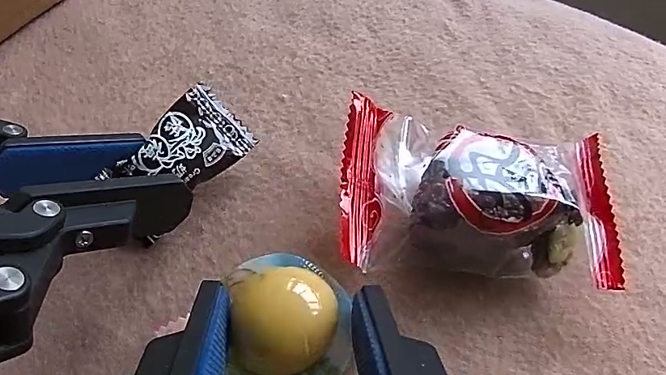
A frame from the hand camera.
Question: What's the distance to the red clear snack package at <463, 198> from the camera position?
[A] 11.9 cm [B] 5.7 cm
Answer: [A] 11.9 cm

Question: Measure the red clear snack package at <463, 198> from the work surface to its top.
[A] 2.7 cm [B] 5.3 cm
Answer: [A] 2.7 cm

